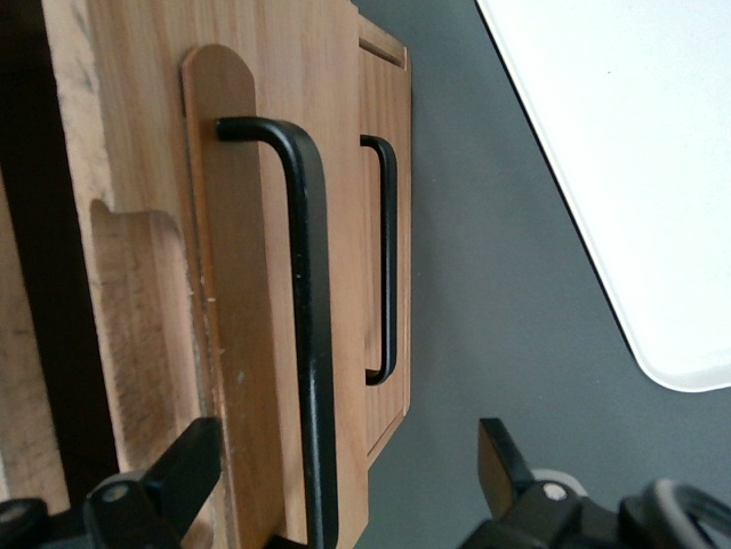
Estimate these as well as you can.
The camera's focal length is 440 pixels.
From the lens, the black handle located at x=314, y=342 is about 149 mm away.
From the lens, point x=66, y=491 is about 163 mm away.
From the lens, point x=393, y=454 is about 485 mm away.
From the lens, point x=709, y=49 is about 295 mm away.
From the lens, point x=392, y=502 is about 500 mm away.
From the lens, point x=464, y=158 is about 381 mm away.
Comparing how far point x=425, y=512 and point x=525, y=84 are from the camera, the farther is point x=425, y=512.
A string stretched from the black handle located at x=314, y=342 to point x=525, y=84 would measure 298 mm.
